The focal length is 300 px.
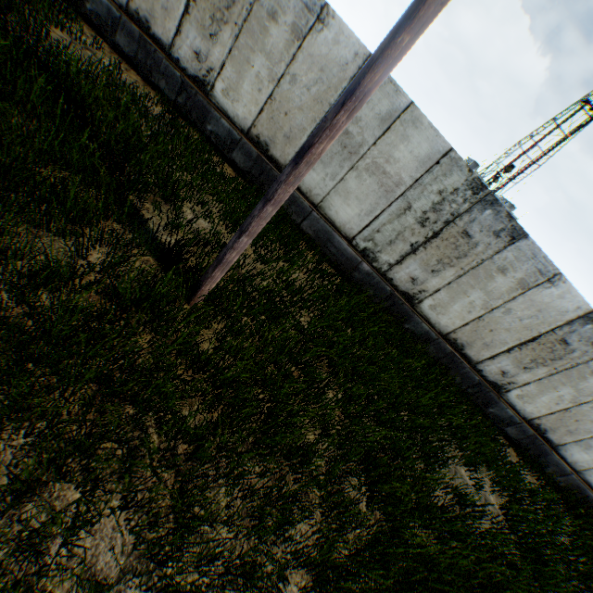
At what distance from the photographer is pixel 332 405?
16.5 ft

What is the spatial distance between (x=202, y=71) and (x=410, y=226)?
19.7 ft

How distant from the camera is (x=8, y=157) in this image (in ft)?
10.8

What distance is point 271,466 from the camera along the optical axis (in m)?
3.74

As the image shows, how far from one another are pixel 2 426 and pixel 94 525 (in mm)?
1084

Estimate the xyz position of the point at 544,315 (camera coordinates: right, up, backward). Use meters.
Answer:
(5.92, -0.45, -7.08)

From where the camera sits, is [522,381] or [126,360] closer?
[126,360]

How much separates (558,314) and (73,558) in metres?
9.30

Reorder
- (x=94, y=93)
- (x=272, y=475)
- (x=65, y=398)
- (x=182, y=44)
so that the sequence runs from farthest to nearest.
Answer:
(x=182, y=44)
(x=94, y=93)
(x=272, y=475)
(x=65, y=398)

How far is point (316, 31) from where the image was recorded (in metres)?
5.86

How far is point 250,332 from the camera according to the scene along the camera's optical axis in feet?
14.4

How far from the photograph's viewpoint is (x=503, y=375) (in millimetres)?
8148

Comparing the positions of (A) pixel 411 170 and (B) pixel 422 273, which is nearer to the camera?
(A) pixel 411 170

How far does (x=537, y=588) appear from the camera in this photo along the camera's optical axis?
5.89 m

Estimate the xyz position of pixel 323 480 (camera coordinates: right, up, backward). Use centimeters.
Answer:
(34, -227, -366)

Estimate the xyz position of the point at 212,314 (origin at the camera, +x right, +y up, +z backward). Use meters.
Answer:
(-1.19, -0.26, -4.22)

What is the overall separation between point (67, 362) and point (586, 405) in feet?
36.9

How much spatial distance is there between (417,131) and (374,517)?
7.01 metres

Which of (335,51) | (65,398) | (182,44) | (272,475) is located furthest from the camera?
(182,44)

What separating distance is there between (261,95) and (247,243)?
4.96 metres

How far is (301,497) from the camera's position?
3445mm

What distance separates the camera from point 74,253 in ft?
12.1
